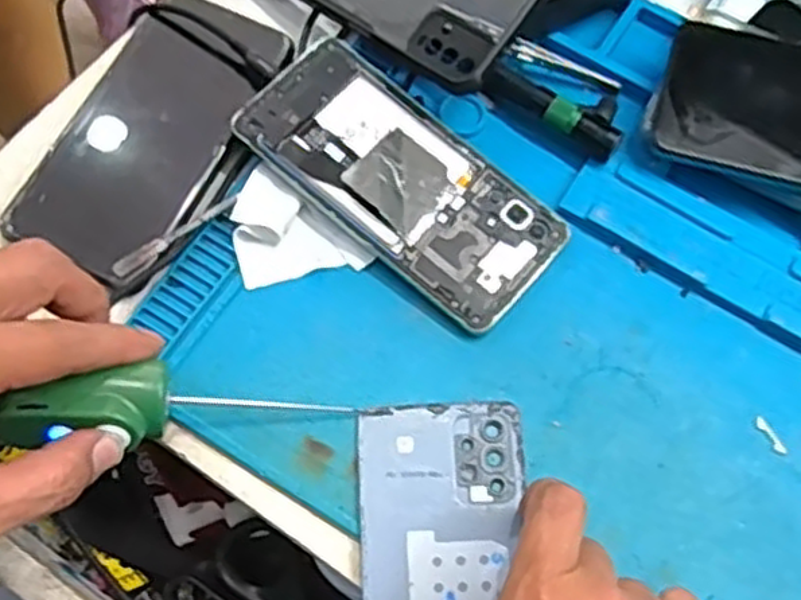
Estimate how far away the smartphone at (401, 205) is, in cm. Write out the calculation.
Opposite edges: (272, 80), (528, 291)
Real size parallel to the image plane ≈ 15.7 cm
Size in pixels = √((528 - 272)² + (291 - 80)²) = 332 px
Focal length ≈ 860 px
Depth = focal length · real size / size in pixels = 860 · 15.7 / 332 = 40.7 cm
